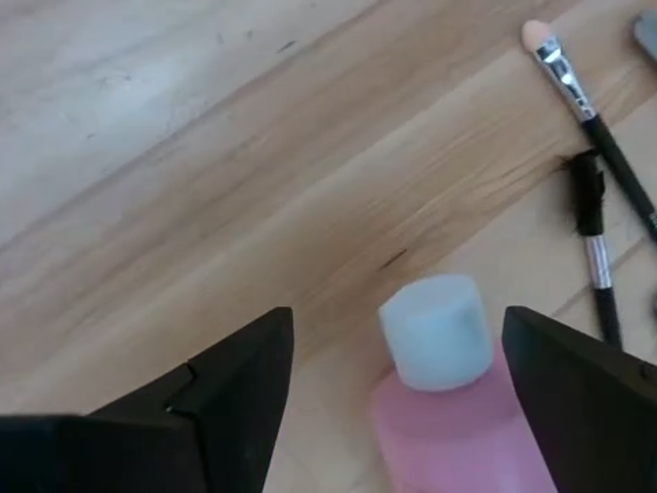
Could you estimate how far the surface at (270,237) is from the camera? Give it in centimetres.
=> 13.2 cm
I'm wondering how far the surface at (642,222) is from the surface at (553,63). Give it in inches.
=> 2.8 in
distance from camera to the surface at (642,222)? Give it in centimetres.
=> 16.0 cm
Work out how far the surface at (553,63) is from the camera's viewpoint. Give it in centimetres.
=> 14.4 cm
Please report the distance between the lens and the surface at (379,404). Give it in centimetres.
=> 12.8 cm
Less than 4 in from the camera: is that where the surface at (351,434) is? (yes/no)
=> no
